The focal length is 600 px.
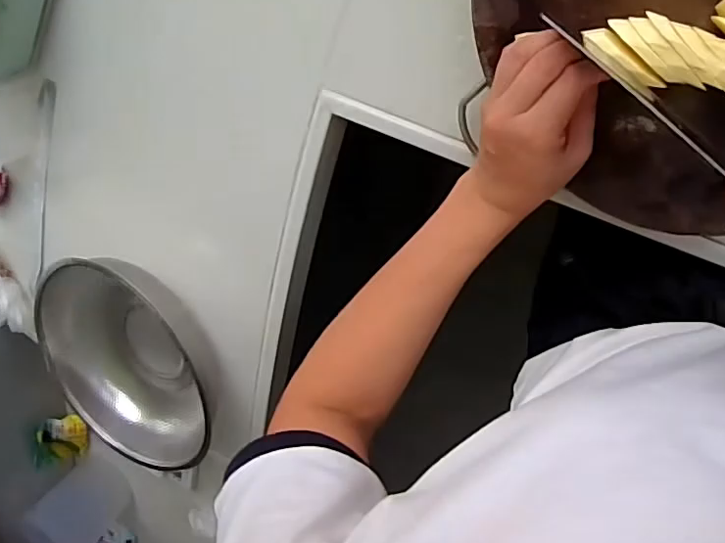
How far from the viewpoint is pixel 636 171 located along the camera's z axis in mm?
378

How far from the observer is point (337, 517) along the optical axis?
299 millimetres

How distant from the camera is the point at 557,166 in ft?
1.165

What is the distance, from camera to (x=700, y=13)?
31.6cm

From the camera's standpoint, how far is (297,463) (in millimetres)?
339

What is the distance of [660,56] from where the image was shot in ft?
1.040

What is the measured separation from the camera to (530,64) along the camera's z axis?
0.320 metres

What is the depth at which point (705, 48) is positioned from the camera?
0.302m

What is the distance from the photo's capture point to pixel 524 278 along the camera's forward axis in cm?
63.6
